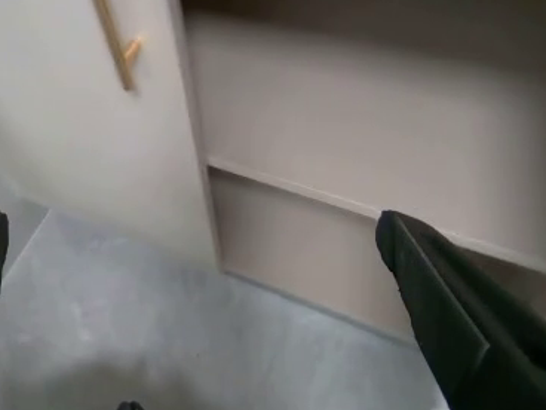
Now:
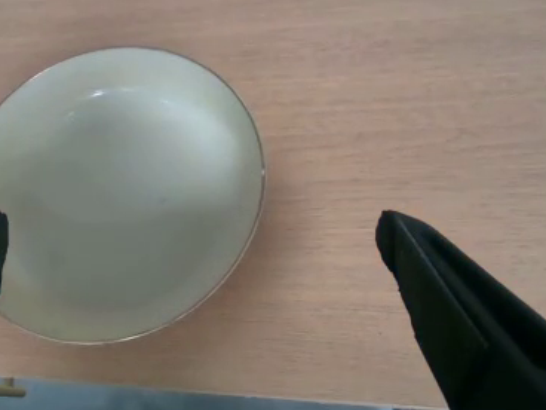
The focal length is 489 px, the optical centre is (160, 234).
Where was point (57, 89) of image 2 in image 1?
out of view
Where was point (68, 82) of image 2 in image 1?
out of view
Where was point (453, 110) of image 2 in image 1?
out of view
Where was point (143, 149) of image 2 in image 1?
out of view
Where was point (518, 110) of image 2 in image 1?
out of view
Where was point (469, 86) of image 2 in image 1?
out of view
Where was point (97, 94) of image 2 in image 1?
out of view
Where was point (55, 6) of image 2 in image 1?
out of view
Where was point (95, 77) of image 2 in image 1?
out of view
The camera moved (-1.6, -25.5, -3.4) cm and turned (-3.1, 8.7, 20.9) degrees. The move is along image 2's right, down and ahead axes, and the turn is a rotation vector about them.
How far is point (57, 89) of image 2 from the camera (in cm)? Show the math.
Same point in image 1: out of view, so can't triangulate
Estimated depth: about 26.1 cm
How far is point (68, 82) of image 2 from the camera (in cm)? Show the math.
Same point in image 1: out of view, so can't triangulate
Estimated depth: about 26.1 cm
